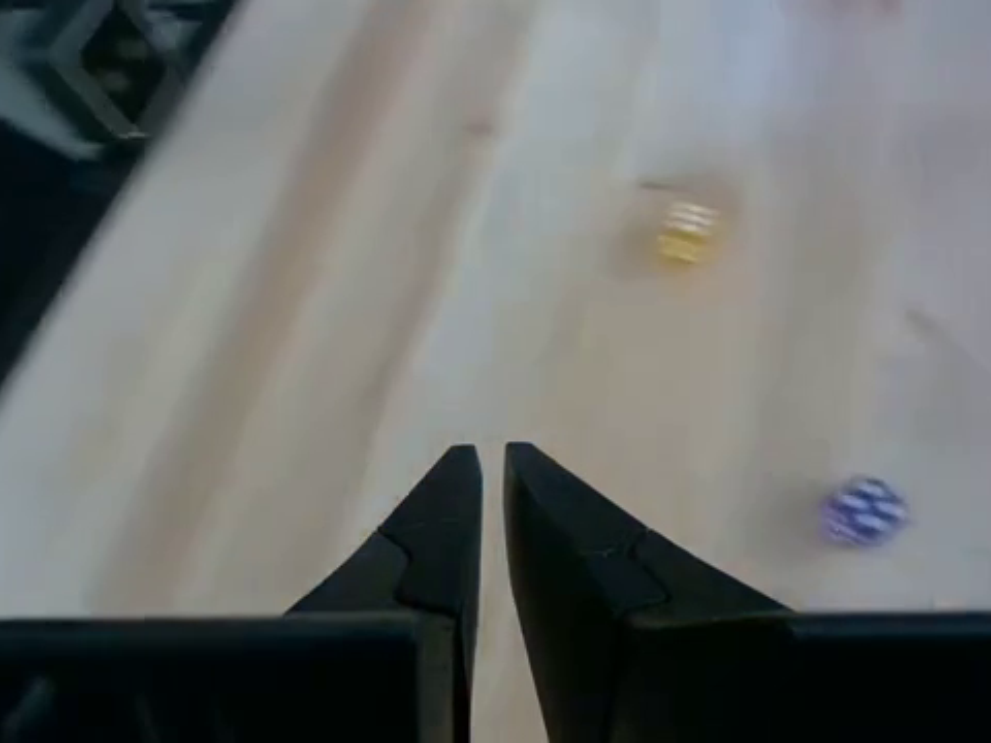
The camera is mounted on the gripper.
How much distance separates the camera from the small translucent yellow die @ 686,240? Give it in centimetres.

About 21.6 centimetres.

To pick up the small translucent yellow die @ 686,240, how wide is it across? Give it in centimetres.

About 1.8 centimetres.

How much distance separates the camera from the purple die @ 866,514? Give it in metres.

About 0.168 metres.

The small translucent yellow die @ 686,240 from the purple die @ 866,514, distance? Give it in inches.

About 3.8 inches.

